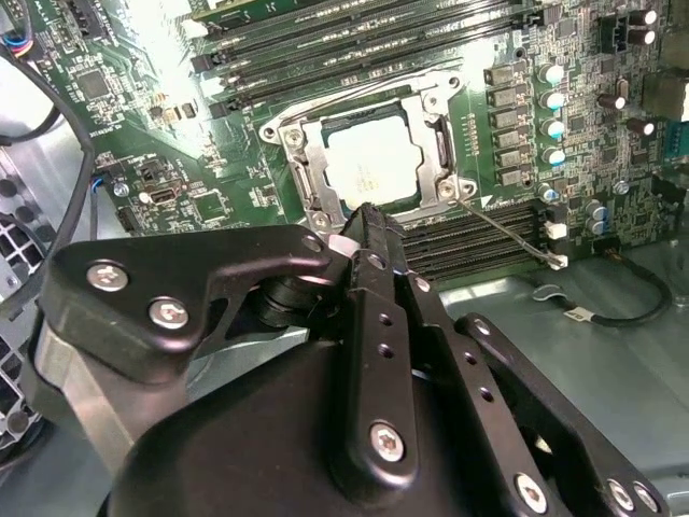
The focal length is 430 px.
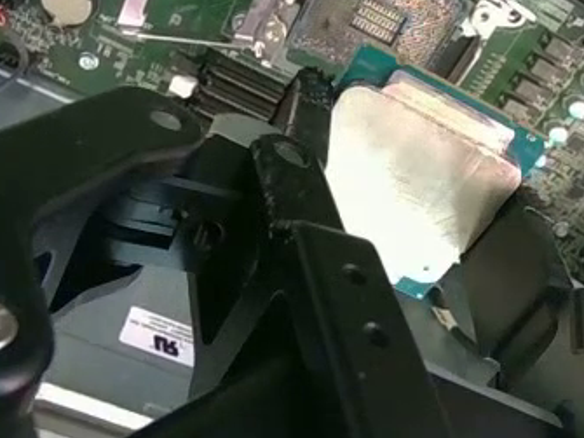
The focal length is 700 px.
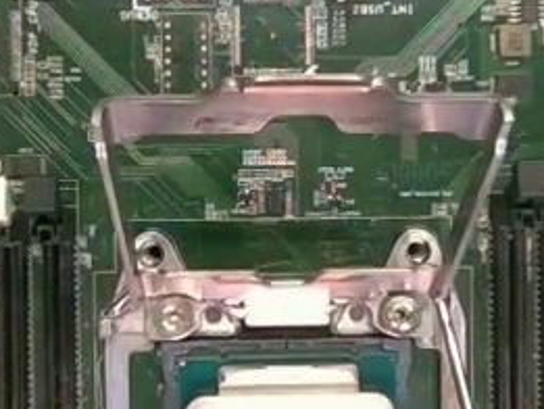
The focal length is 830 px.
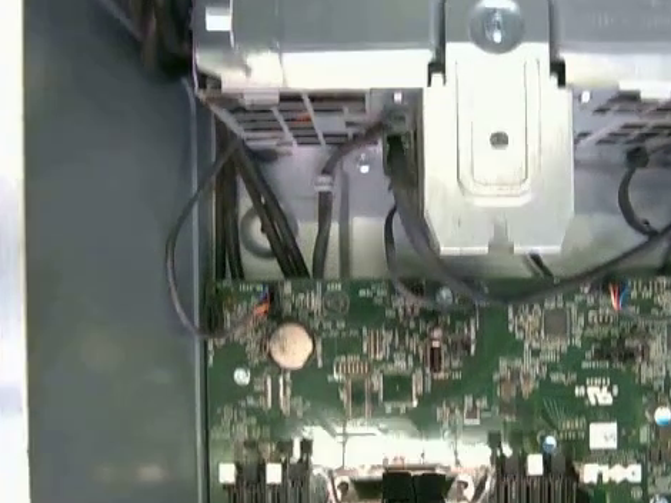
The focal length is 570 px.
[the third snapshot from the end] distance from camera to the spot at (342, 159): 14 cm
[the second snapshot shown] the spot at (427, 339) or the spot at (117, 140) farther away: the spot at (427, 339)
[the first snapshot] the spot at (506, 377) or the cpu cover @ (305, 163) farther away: the cpu cover @ (305, 163)
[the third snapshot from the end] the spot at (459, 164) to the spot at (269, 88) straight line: 17 cm
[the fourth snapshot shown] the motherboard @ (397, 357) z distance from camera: 26 cm
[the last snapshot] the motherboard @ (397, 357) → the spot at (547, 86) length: 14 cm
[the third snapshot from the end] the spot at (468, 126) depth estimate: 14 cm
